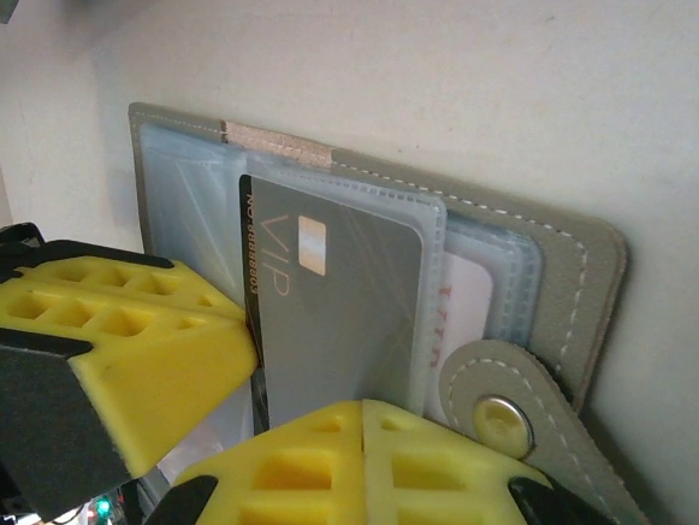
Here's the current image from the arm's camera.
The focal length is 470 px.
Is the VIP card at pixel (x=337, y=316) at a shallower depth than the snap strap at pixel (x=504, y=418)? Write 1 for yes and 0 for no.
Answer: 0
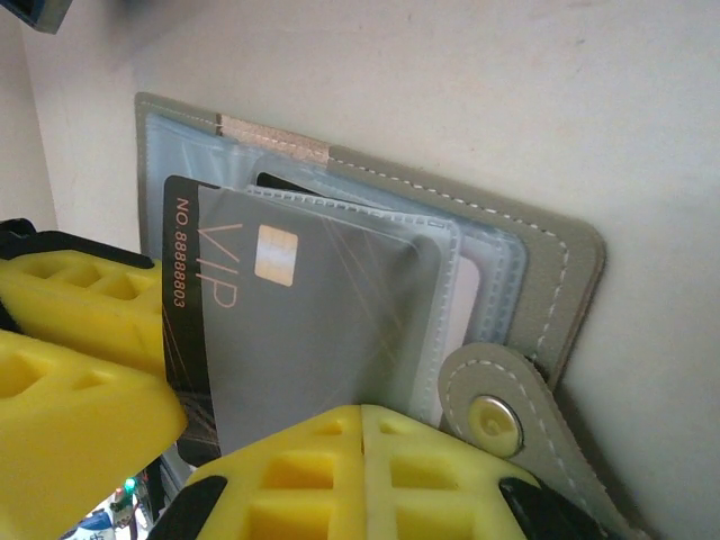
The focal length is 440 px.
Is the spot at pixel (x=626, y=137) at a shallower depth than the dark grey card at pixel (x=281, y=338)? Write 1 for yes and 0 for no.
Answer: 1
